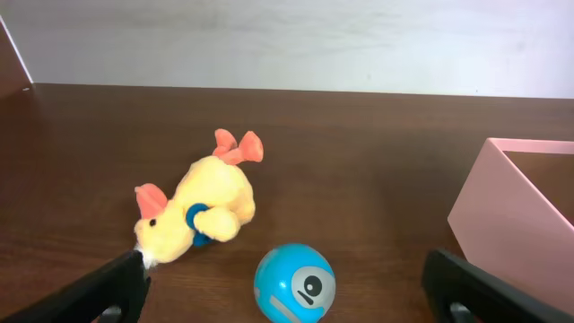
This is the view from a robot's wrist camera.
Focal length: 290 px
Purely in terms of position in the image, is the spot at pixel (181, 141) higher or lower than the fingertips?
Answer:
higher
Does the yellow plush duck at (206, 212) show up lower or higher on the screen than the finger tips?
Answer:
higher
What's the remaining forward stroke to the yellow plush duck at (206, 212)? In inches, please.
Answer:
5.1 in
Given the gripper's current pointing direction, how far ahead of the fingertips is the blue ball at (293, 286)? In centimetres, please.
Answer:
6.1 cm
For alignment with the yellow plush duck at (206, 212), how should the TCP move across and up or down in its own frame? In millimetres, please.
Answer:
68 mm to the left and 73 mm down
